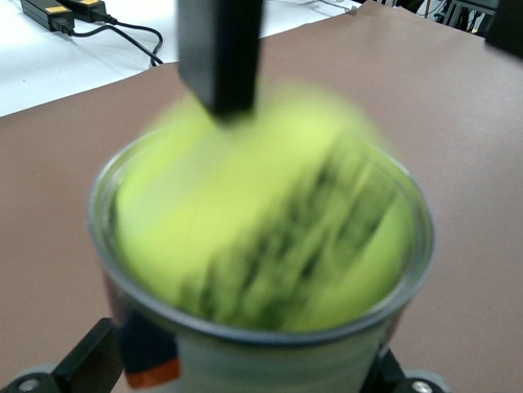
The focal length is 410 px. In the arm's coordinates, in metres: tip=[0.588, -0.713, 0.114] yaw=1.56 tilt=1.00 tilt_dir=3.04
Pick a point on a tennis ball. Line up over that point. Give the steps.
Tennis ball: at (264, 220)
Going straight down, the gripper lands at: (238, 345)
Gap right in the picture ≈ -0.001 m
Gap up in the picture ≈ -0.015 m (as if seen from straight overhead; perspective puts the point's pixel above the landing spot)
Picture right, in the arm's axes = (cos(yaw), sin(yaw)) = (cos(1.56), sin(1.56)) = (0.011, 1.000)
Picture up, in the arm's axes = (-sin(yaw), cos(yaw)) = (-1.000, 0.011)
Move = gap right × picture right + gap up × picture up = -0.001 × (0.011, 1.000) + (-0.015) × (-1.000, 0.011) = (0.015, -0.001) m
Goal = tip + move = (0.588, -0.713) + (0.015, -0.001) = (0.603, -0.714) m
Length of the move = √(0.015² + (-0.001)²) = 0.015 m
Lined up before moving (within 0.02 m)? 0.015 < 0.02, so yes
